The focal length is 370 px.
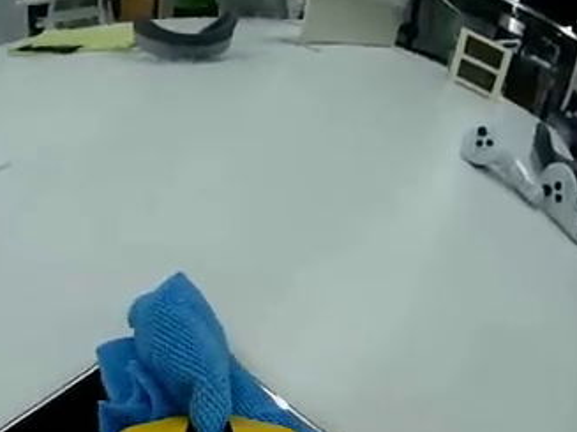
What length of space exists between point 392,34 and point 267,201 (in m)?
1.322

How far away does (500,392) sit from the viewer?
0.556 ft

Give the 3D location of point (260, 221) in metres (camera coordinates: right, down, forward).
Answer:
(-0.018, 0.003, 0.235)

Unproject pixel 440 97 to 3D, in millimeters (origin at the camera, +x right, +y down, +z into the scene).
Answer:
(339, -256, 740)

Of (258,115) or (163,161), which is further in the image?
(258,115)

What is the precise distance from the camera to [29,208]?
194 mm

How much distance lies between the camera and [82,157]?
25.3cm

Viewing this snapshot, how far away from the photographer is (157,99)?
37.6 cm

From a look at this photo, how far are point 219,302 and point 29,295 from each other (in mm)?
96

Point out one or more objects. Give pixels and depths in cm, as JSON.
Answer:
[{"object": "blue cloth", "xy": [175, 360], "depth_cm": 10.8}]

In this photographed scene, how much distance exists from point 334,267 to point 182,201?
0.340ft

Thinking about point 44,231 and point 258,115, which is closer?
point 44,231

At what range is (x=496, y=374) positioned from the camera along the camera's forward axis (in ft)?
0.588

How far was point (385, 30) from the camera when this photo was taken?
122.6 cm

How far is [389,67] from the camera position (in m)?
0.868

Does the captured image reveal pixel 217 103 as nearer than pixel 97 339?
No

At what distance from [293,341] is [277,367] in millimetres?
17

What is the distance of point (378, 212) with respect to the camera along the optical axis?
280 millimetres
